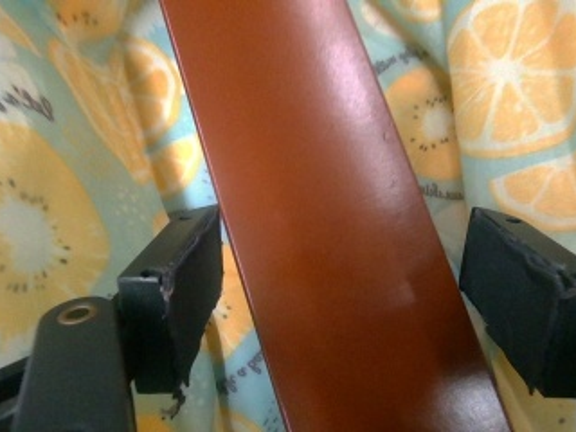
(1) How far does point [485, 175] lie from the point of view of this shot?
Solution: I'd say 10.6cm.
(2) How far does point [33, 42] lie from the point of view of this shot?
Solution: I'd say 10.8cm.
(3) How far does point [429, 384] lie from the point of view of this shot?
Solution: I'd say 8.2cm.
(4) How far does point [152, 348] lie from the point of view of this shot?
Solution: I'd say 7.0cm.
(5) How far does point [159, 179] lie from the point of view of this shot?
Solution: I'd say 14.7cm.
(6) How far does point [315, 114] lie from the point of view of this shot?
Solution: I'd say 8.9cm.
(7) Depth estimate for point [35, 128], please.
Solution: It's about 9.6cm away.
